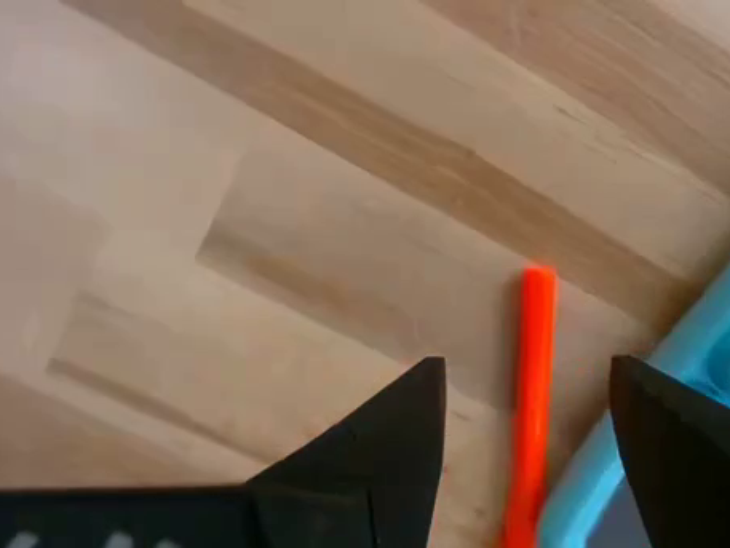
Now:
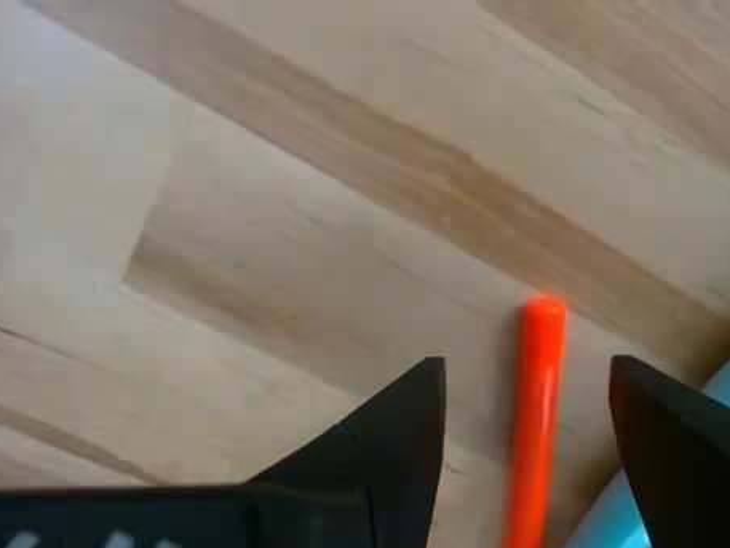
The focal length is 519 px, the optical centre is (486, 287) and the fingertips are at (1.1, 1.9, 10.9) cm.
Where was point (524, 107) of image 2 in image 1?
[517, 115]
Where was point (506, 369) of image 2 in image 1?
[508, 327]
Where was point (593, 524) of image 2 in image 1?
[579, 467]
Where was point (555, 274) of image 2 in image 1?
[544, 246]
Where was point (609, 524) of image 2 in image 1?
[592, 467]
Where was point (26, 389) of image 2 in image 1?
[113, 356]
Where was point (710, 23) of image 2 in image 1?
[654, 50]
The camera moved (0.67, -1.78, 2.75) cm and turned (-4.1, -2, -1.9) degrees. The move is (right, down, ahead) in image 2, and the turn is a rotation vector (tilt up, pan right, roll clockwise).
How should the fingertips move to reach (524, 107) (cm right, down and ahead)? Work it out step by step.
In image 1: (517, 115)
Lens distortion: small
Corrected for the turn = (517, 115) rotated by (4.1, 2, 1.9) degrees = (543, 74)
Parallax in y = 74 - 107 = -33 px
Pixels from centre = 74 - 287 = -213 px
Depth = (focal length * move down - pixels from centre * move ahead) / parallax = (519 * (-1.78) - (-213) * 2.75) / (-33) = (-923.82 - (-585.75)) / (-33) = -338.07 / (-33) = 10.2 cm
Right of the camera = (x - centre x) * depth / focal length = (524 - 486) * 10.2 / 519 = 0.7 cm
Down from the camera = (y - centre y) * depth / focal length = (107 - 287) * 10.2 / 519 = -3.5 cm
From the fingertips = (right, down, depth) - fingertips = (0.7, -3.5, 10.2) - (1.1, 1.9, 10.9) = (-0.4, -5.4, -0.7) cm
Would the fingertips close on that exact spot? no
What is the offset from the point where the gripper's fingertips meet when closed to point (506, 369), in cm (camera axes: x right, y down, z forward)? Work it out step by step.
In image 1: (508, 327)
Lens distortion: small
Corrected for the turn = (508, 327) rotated by (4.1, 2, 1.9) degrees = (525, 291)
Parallax in y = 291 - 369 = -78 px
Pixels from centre = 291 - 287 = 4 px
Depth = (focal length * move down - pixels from centre * move ahead) / parallax = (519 * (-1.78) - 4 * 2.75) / (-78) = (-923.82 - 11) / (-78) = -934.82 / (-78) = 12.0 cm
Right of the camera = (x - centre x) * depth / focal length = (506 - 486) * 12.0 / 519 = 0.5 cm
Down from the camera = (y - centre y) * depth / focal length = (369 - 287) * 12.0 / 519 = 1.9 cm
From the fingertips = (right, down, depth) - fingertips = (0.5, 1.9, 12.0) - (1.1, 1.9, 10.9) = (-0.6, 0.0, 1.1) cm
Would the fingertips close on that exact spot? maybe
